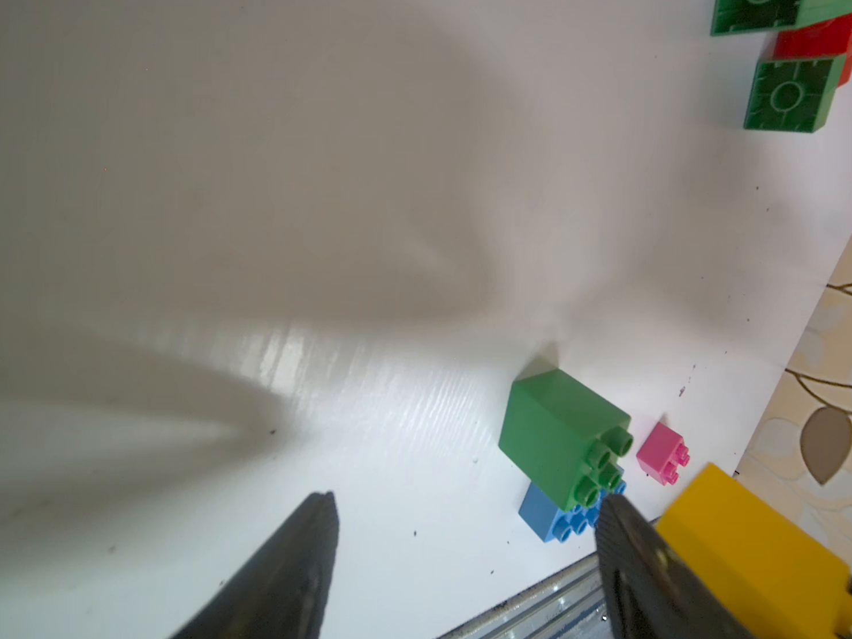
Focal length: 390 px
### How far is the small green brick at (797, 84) from where the fingertips are?
Options: 24.3 cm | 11.3 cm
24.3 cm

